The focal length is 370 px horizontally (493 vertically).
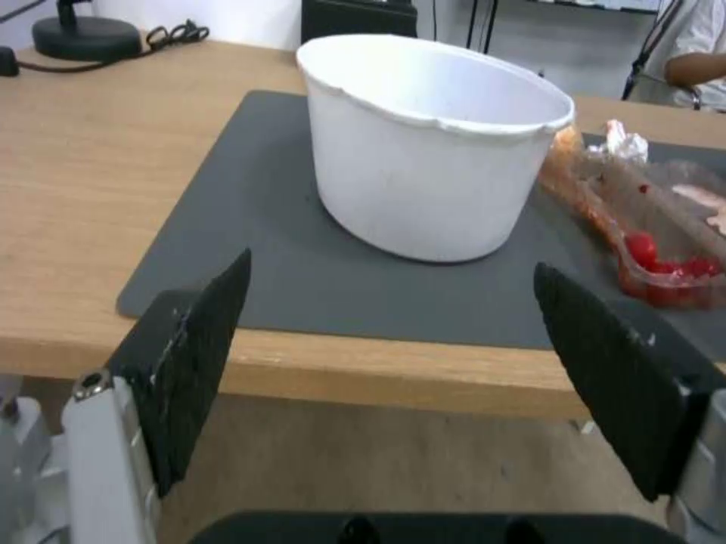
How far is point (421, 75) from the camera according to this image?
40.8 cm

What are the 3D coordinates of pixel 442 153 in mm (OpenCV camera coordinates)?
(52, -58, 238)

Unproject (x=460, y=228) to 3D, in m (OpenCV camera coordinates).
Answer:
(0.073, -0.024, 0.273)

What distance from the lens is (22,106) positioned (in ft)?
1.381

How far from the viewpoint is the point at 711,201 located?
1.219 ft

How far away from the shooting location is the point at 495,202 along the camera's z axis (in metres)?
0.268

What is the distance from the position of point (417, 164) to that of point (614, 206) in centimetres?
27.1

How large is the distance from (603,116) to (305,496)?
950 mm

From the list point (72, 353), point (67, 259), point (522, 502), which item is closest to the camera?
point (72, 353)

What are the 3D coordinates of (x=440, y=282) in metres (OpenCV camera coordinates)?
(0.059, 0.006, 0.275)

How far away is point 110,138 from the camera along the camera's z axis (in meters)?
0.389

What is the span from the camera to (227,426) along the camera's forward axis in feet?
3.617

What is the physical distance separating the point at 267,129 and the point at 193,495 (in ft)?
2.765

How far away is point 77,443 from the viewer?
6.4 cm

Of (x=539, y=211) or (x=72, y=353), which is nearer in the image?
(x=72, y=353)

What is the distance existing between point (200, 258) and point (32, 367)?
10.6 centimetres

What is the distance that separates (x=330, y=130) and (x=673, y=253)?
0.311 m

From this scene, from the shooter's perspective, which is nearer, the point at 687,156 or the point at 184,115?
the point at 184,115

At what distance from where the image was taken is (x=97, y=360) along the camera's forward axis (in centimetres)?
21.4

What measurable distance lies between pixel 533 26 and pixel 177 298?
10.730 ft

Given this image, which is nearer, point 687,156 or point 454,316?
point 454,316

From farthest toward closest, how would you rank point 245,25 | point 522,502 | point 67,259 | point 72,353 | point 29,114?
point 522,502 → point 245,25 → point 29,114 → point 67,259 → point 72,353

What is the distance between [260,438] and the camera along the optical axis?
1086 millimetres
